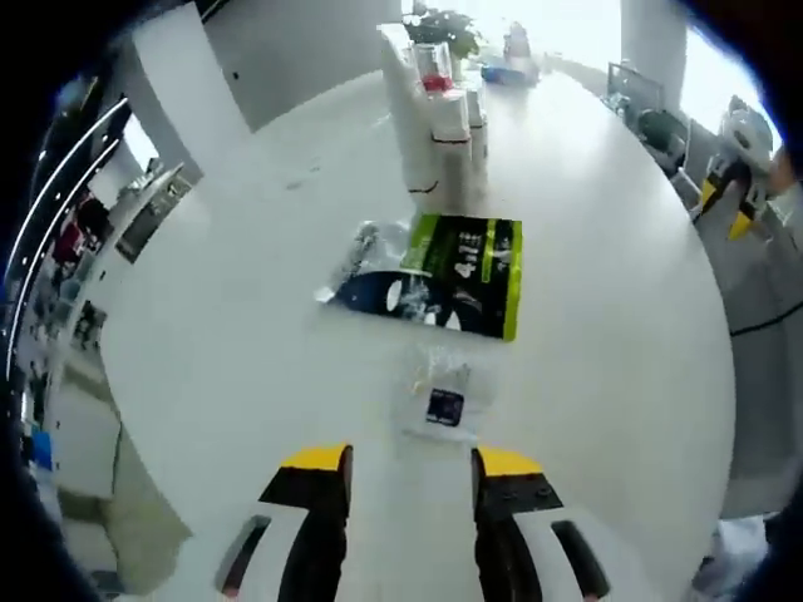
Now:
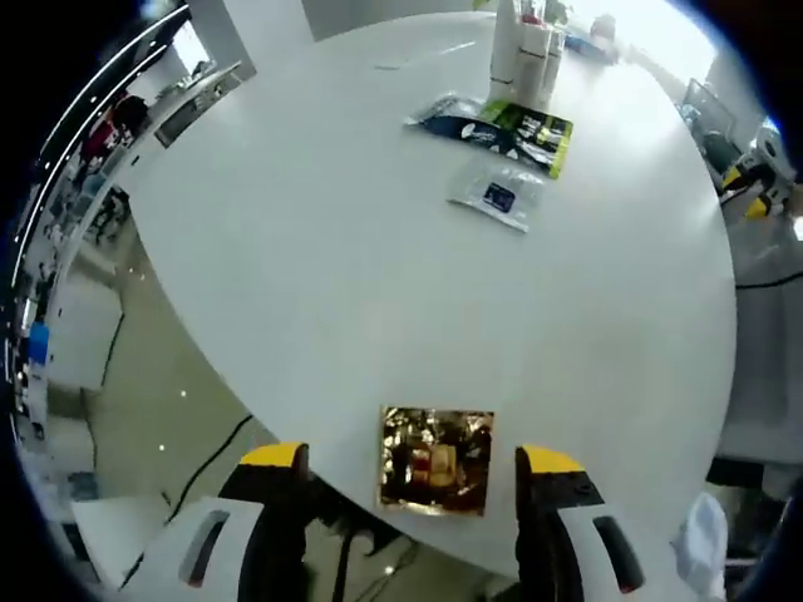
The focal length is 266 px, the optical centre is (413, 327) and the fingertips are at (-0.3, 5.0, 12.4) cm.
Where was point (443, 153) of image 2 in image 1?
[372, 340]
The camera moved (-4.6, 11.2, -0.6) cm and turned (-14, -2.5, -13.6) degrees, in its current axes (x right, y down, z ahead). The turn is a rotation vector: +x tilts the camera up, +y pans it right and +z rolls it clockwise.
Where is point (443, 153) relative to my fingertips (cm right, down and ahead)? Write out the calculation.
Same point in image 1: (372, 340)
Lens distortion: too large to triangulate
Depth by eye ≈ 19.3 cm
Right of the camera ≈ 2.6 cm
Down from the camera ≈ -15.0 cm
Offset = (right, down, depth) - fingertips = (2.6, -15.0, 19.3) - (-0.3, 5.0, 12.4) = (2.9, -20.0, 6.9) cm
Between the fingers? no
